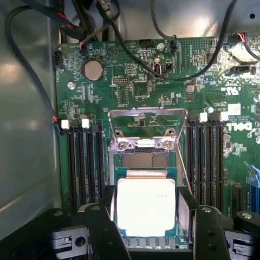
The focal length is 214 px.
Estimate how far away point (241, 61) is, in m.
0.218
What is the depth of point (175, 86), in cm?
22.2
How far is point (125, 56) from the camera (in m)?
0.222
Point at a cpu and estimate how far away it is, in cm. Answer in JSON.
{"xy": [146, 202], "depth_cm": 13.9}
